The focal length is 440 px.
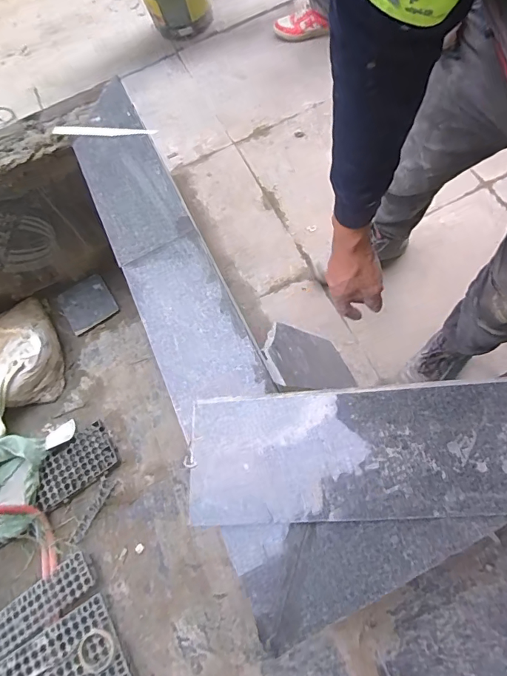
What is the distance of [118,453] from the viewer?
4.638ft

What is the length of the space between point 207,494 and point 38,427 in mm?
1028

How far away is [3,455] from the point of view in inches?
55.06

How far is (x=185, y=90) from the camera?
173.2cm

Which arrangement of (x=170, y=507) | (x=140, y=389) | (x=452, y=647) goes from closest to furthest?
(x=452, y=647), (x=170, y=507), (x=140, y=389)

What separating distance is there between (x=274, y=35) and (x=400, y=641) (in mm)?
2172

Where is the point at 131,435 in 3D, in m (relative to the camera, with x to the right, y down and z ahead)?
(-0.383, 0.304, 1.433)

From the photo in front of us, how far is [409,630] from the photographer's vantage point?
1.137 m

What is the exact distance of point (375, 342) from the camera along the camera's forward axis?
120.0 centimetres

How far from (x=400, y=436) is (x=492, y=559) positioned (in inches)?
29.61

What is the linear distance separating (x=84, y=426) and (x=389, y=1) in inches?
56.15

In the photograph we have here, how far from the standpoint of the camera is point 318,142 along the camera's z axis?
1.498m

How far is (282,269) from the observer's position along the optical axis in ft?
4.369

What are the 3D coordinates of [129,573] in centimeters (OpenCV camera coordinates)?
(-34.2, 65.4, 129.5)

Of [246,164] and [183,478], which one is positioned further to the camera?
[246,164]

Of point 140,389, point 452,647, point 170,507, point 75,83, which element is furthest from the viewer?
point 75,83

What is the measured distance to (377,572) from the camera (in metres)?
0.645

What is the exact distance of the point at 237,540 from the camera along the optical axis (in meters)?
0.686

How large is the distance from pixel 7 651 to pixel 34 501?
36.1 cm

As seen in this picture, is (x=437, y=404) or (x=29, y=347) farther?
(x=29, y=347)

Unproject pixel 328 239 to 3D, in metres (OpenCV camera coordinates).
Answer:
(0.239, -0.313, 1.338)

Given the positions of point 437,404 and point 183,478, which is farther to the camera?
point 183,478

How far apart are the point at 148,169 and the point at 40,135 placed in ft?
1.275
